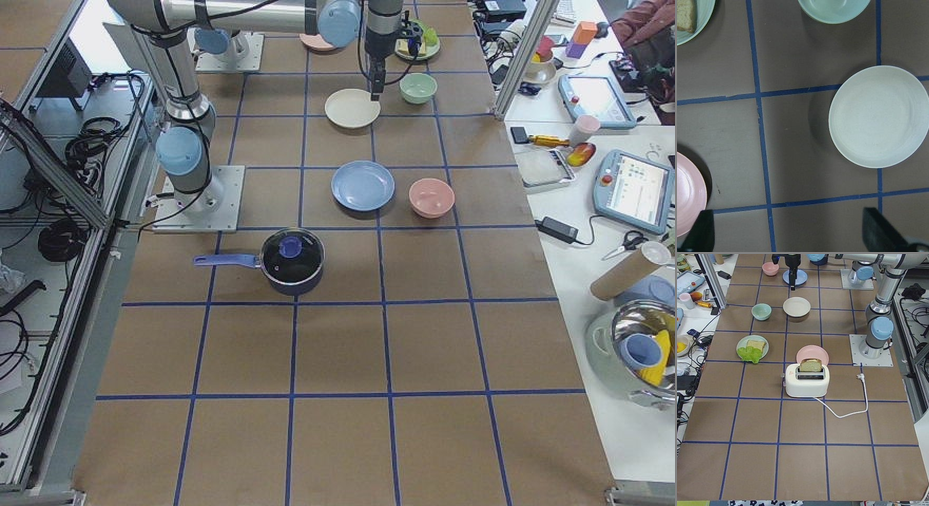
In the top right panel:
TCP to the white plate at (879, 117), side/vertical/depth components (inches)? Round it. right: 8; up: 2; forward: 13
